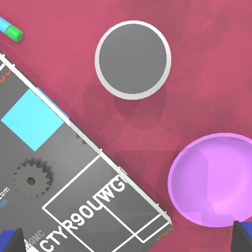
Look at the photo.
How far back from the lens is the book located at 43,132?
19 centimetres.
The gear located at 31,184: less than 9 centimetres from camera? True or false?
False.
Let me know whether the bottle located at 132,60 is farther from the camera than 8 centimetres. True or false?
True.
The bowl located at 220,179 is how far from the camera?
21 centimetres.
Please estimate how far point 179,214 lies from the gear located at 31,184.
14 centimetres.
Tell me: point 131,22 or point 109,169, which is nearer the camera?
Point 131,22.
